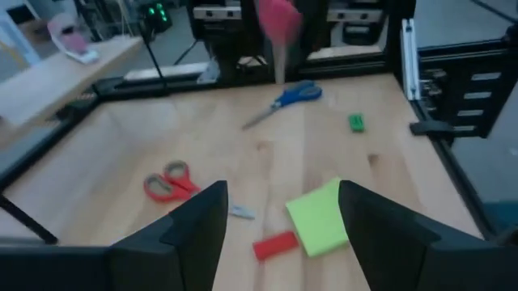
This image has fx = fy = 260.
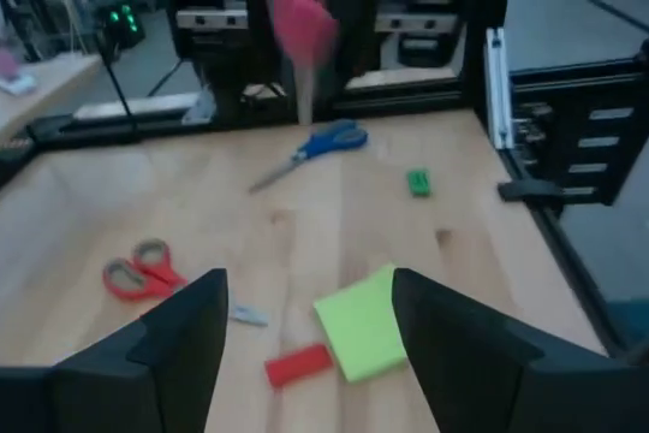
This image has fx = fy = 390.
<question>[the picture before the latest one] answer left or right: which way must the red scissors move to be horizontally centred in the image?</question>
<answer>right</answer>
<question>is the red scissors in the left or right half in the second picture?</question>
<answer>left</answer>
